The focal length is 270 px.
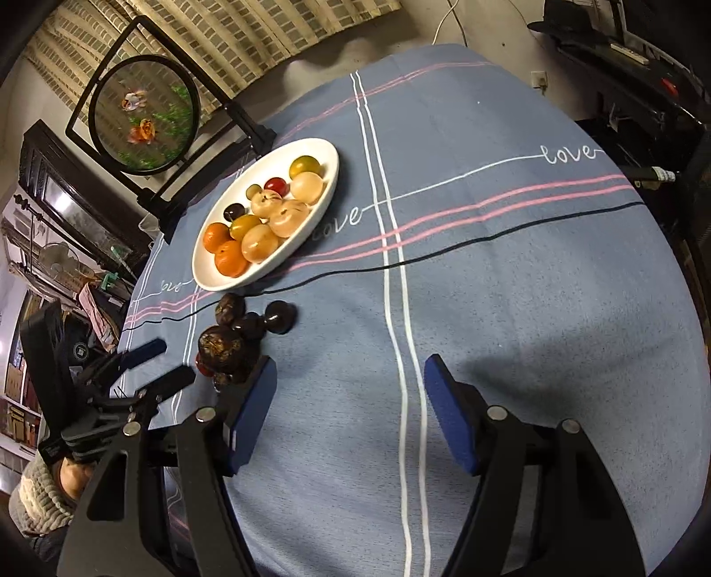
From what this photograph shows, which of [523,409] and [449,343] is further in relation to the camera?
[449,343]

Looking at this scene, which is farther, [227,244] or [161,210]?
[161,210]

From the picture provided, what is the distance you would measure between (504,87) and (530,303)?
30.9cm

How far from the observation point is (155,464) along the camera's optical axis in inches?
2.24

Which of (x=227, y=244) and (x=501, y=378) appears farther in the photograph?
(x=227, y=244)

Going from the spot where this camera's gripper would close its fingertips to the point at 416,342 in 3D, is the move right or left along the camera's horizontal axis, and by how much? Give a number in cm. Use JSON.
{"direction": "right", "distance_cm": 4.2}

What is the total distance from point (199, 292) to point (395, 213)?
309 millimetres

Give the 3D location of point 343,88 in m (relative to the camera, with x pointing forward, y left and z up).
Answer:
(0.442, 0.018, 0.407)

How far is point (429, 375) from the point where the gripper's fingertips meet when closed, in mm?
36

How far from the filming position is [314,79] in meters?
0.861

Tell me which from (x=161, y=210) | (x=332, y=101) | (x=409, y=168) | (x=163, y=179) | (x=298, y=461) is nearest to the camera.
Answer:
(x=298, y=461)

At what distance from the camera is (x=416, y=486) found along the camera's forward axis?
0.134 m

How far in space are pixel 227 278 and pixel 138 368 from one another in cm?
30.3

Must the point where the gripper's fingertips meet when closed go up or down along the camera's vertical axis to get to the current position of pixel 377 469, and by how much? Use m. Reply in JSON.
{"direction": "down", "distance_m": 0.082}

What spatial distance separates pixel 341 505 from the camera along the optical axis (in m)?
0.150

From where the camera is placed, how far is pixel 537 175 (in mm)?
175

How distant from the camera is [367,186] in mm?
278

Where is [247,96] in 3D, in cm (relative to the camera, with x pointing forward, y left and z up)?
(88.8, 44.7, 82.7)

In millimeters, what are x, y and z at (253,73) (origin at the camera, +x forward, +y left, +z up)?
(711, 361, 788)

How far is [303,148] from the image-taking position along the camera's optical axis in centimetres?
36.1

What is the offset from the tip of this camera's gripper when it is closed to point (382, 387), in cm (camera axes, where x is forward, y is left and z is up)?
(5.1, -2.0, -3.1)

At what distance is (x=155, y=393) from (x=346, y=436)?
142mm

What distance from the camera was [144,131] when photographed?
0.385m

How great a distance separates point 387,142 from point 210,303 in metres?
0.312

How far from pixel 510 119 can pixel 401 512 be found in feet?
1.192

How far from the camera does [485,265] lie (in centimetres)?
17.4

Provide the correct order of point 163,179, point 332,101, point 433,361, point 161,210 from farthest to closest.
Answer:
point 163,179, point 161,210, point 332,101, point 433,361
